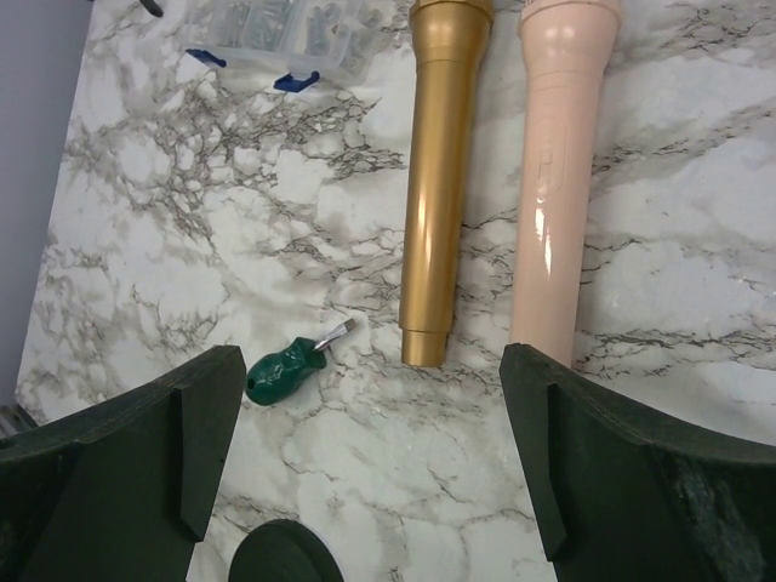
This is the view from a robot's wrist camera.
Report fingertip-to-green stubby screwdriver seen at (275, 376) range. I need it in inches. ~7.7 inches
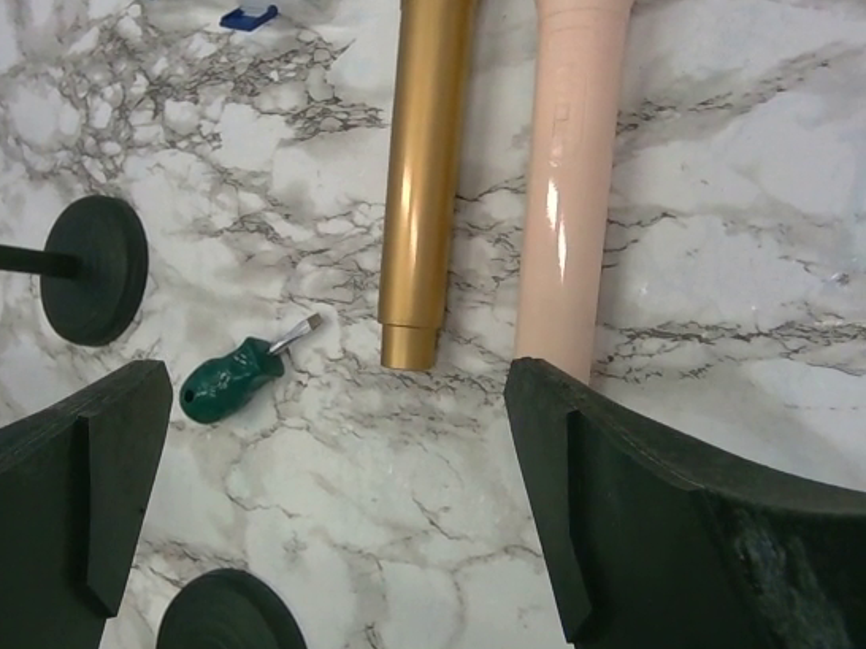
Report fingertip-to-green stubby screwdriver seen at (226, 383) range. I need it in inches. ~8.1 inches
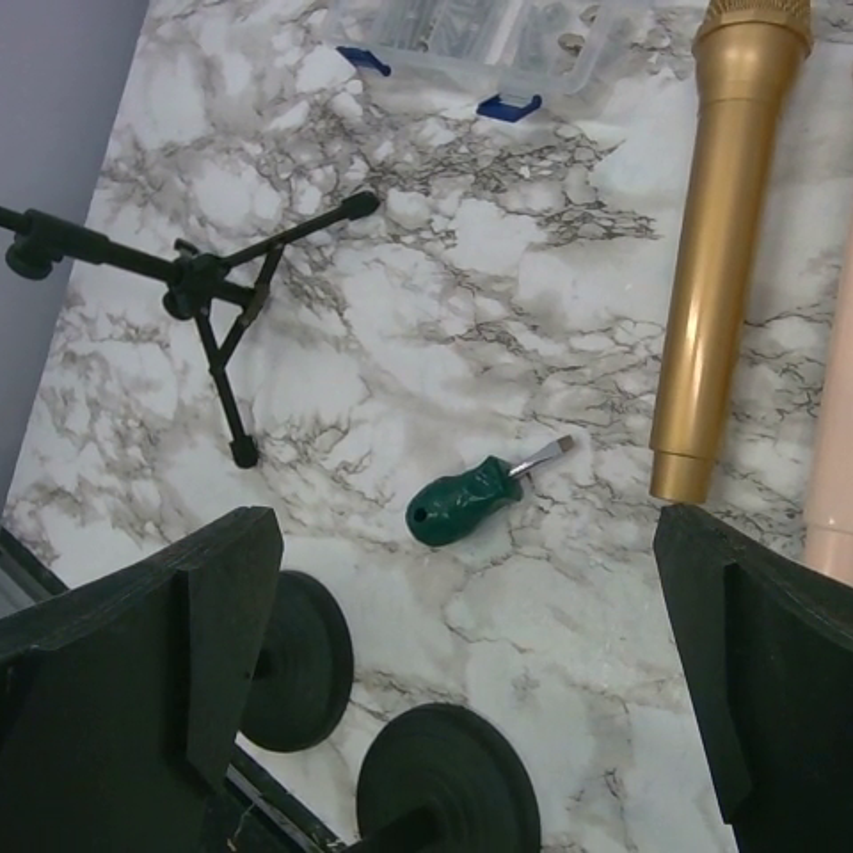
Report fingertip-to-green stubby screwdriver seen at (448, 507) range. I need it in inches. ~8.1 inches
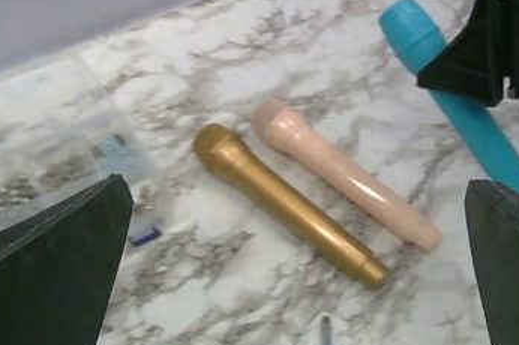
Report fingertip-to-gold microphone seen at (221, 149) range. I need it in inches. ~17.6 inches
